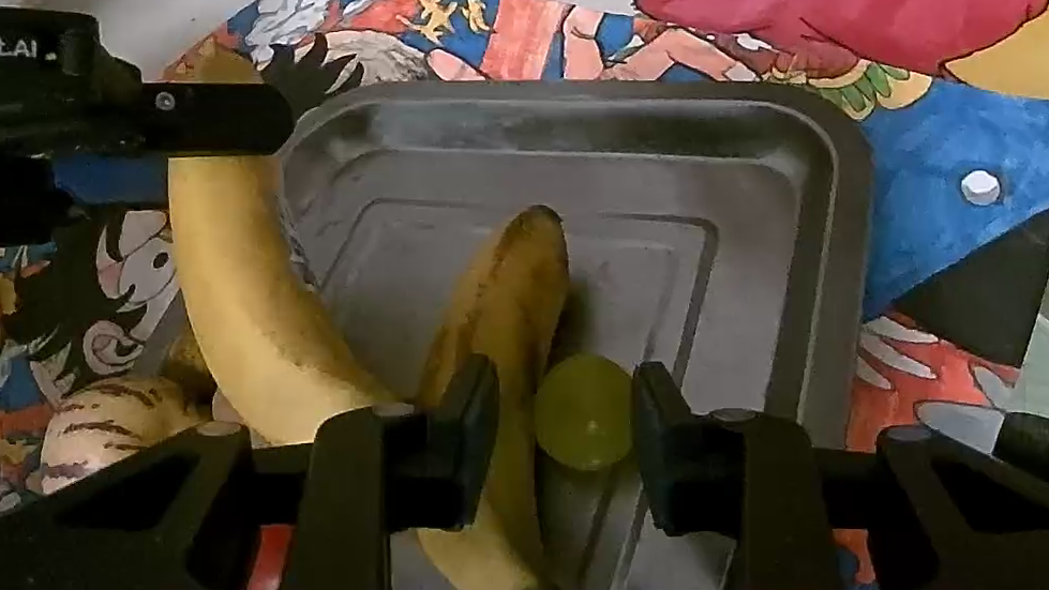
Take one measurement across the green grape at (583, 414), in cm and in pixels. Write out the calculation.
Actual size ≈ 2.7 cm
Endpoints: (583, 353), (583, 472)
Apparent size = 472 - 353 = 119 px
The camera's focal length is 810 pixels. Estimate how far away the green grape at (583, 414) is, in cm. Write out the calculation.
Depth = focal length * actual size / apparent size = 810 * 2.7 / 119 = 18.4 cm
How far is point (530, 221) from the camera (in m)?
0.202
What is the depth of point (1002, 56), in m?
0.248
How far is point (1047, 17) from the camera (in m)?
0.259
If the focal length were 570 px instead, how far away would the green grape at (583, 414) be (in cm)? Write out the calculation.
Depth = focal length * actual size / apparent size = 570 * 2.7 / 119 = 12.9 cm
